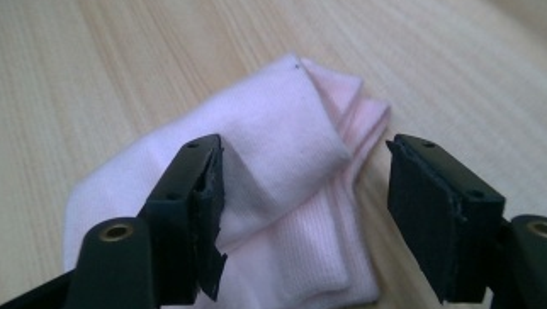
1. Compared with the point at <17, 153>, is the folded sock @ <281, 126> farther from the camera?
No
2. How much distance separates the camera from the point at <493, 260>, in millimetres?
About 63 mm
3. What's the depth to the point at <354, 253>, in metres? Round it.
About 0.11 m
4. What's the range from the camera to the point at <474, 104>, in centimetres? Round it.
About 12 cm
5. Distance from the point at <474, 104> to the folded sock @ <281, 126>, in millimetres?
About 68 mm
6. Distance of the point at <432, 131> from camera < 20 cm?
Yes
